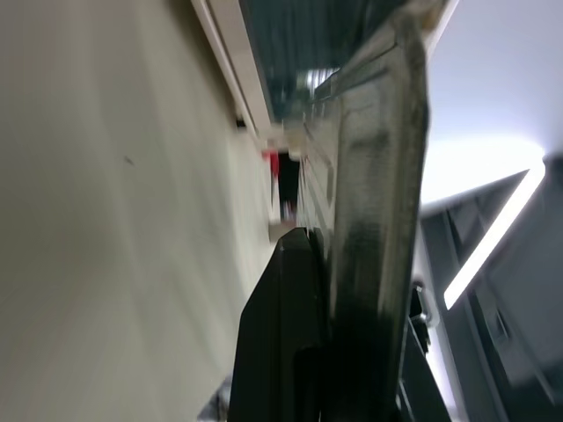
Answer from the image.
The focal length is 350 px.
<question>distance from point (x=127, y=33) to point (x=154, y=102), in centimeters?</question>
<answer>3.2 centimeters.</answer>
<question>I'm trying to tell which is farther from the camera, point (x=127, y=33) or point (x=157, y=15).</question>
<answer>Point (x=157, y=15).</answer>
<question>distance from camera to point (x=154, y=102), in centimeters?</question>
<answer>17.0 centimeters.</answer>
